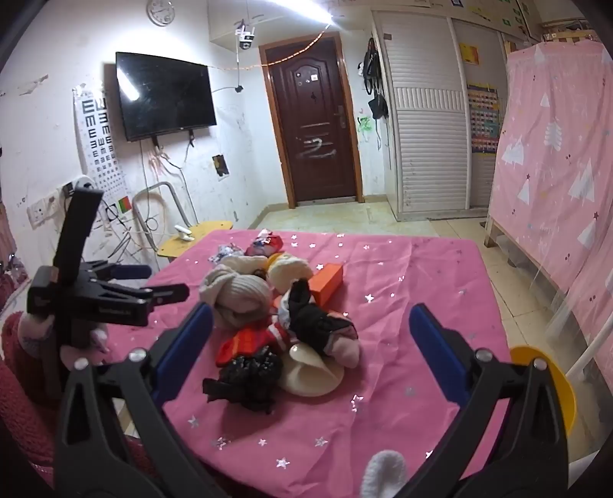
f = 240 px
How far apart, point to point, are the cream disc near (310, 375) and the black crumpled wrapper near (245, 375) (m)?
0.06
So how far away from us is the cream disc near (310, 375) in this picture (m)?
0.18
Checking: how far is point (241, 116) from my camera right now (m)?
2.22
What's the distance from my viewpoint to the black crumpled wrapper near (245, 375) (m)?
0.17
What's the z-distance of point (283, 217) from the camera (m)?
2.65
